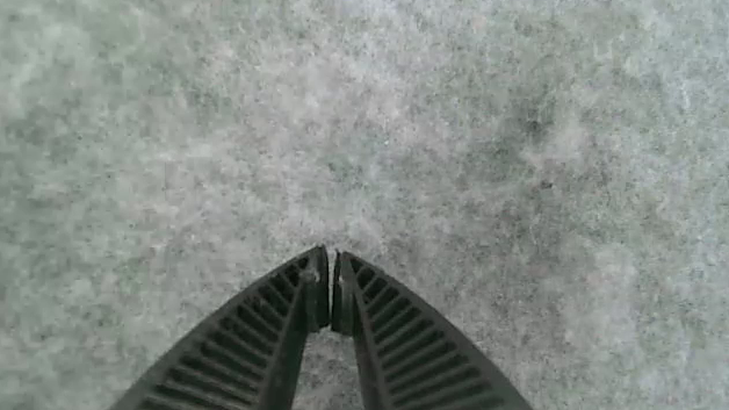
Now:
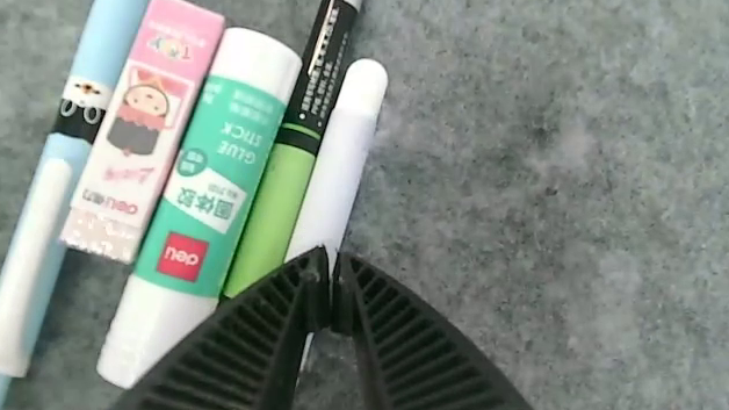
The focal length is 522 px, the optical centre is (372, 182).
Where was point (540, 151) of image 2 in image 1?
[534, 144]
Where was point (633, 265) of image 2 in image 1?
[629, 258]
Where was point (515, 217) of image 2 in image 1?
[511, 211]
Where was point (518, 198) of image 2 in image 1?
[513, 191]
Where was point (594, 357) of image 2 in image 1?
[591, 350]
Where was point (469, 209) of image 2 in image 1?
[465, 204]
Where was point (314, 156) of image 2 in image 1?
moved
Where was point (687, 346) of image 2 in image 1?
[684, 338]
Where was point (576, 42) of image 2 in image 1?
[569, 34]
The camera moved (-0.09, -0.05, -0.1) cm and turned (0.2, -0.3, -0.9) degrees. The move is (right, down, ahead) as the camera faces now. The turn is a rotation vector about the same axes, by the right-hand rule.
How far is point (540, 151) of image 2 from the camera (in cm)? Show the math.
Same point in image 1: (534, 144)
Lens distortion: small
Without the rotation = (534, 144) rotated by (-0.2, 0.3, 0.9) degrees = (538, 148)
Parallax in y = 148 − 151 = -3 px, too small to triangulate
Estimated depth ≈ 15.8 cm
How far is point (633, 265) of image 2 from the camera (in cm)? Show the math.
Same point in image 1: (629, 258)
Lens distortion: small
Without the rotation = (629, 258) rotated by (-0.2, 0.3, 0.9) degrees = (631, 264)
Parallax in x = 631 − 633 = -2 px, too small to triangulate
Estimated depth ≈ 16.4 cm
